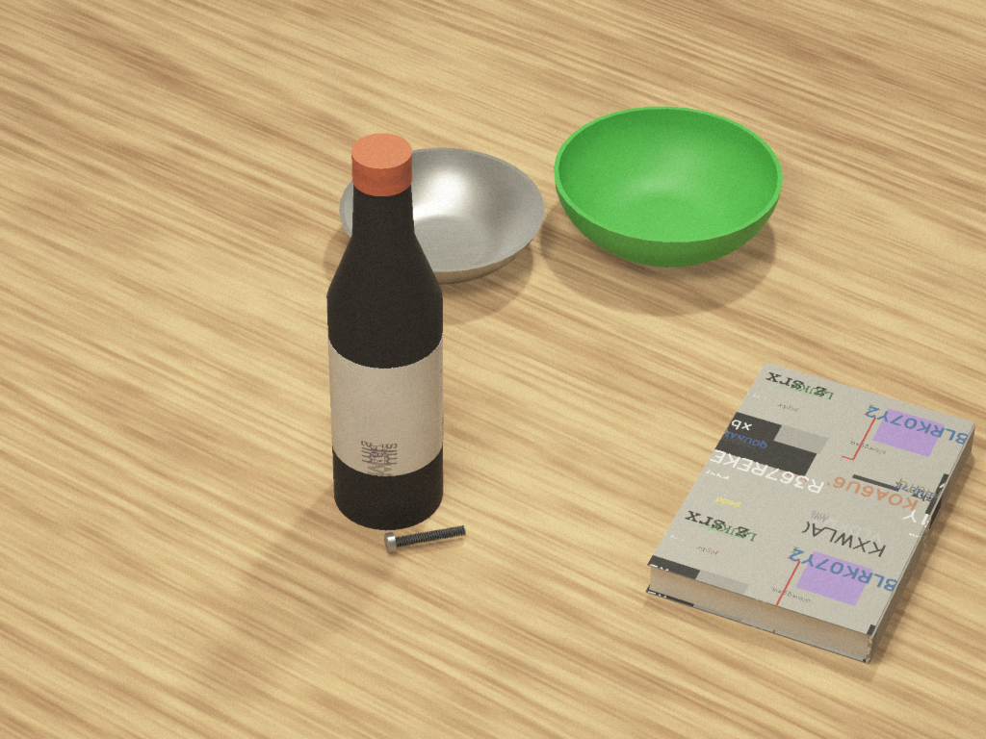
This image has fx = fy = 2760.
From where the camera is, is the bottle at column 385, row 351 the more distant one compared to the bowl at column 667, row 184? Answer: nope
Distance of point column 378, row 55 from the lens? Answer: Depth: 1.84 meters.
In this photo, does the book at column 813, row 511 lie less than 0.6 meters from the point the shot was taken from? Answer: nope
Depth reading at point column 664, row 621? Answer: Somewhere near 1.44 meters.
